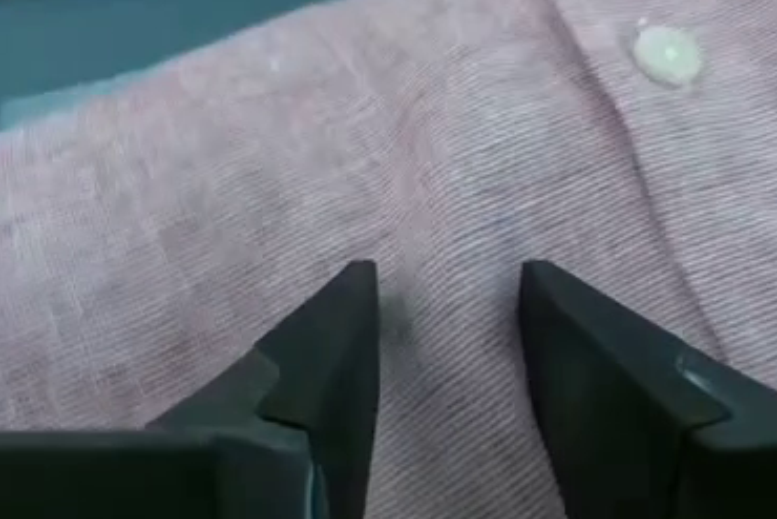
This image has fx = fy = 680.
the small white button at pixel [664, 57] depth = 12.8 centimeters
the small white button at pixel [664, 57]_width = 1.4 centimeters
